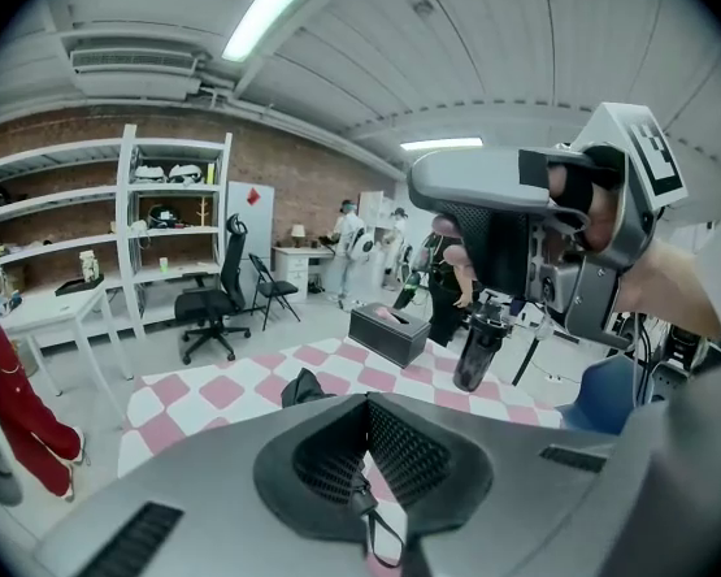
Point to a black office chair, then give the depth in metres.
209,309, 1.27 m

Can you tell how far the spot at 463,133 is from the camera? Report lengths in metres.
2.41

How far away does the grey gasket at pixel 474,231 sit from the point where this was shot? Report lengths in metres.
not in the image

What depth would a depth sensor at the camera report for the brick wall at pixel 304,174? Report lengths in metres.
2.95

